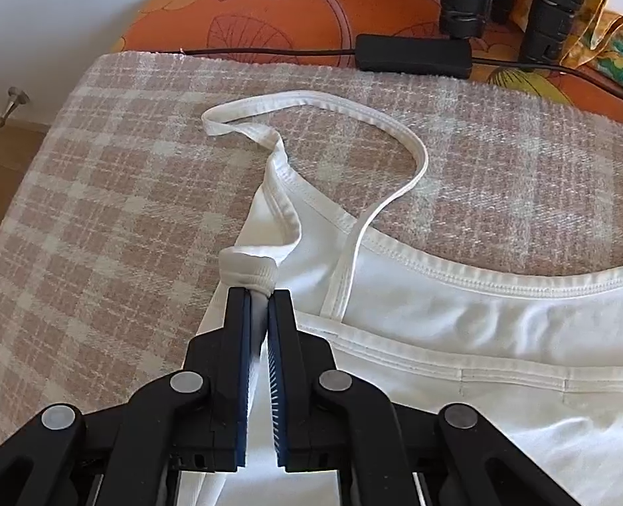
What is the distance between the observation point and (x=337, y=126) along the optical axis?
0.21 metres

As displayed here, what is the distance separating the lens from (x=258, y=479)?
0.506ft

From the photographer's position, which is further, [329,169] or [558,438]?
[329,169]

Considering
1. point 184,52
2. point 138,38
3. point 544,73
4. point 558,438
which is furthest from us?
point 138,38

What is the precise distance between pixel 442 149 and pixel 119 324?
185mm

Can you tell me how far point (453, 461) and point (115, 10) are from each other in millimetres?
444

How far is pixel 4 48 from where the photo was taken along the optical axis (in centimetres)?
43.6

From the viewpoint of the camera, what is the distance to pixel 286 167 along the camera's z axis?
0.20m

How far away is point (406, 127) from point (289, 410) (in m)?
0.15

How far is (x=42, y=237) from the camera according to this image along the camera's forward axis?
0.708 ft

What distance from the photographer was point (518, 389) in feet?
0.50

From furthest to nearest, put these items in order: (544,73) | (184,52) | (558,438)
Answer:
(184,52) → (544,73) → (558,438)

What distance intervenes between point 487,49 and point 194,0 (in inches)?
8.96

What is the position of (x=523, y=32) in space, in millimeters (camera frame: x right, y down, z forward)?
(143, -134, 212)

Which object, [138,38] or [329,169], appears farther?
[138,38]

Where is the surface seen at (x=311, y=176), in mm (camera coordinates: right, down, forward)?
(0, -37, 200)

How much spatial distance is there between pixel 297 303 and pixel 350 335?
1.08 inches

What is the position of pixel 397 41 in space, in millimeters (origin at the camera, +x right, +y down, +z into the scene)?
(53, -119, 210)

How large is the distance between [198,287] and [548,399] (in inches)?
6.66

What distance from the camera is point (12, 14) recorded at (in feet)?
1.16

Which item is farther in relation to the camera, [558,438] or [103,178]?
[103,178]

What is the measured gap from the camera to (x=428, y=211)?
18.5cm

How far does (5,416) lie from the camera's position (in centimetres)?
18.1
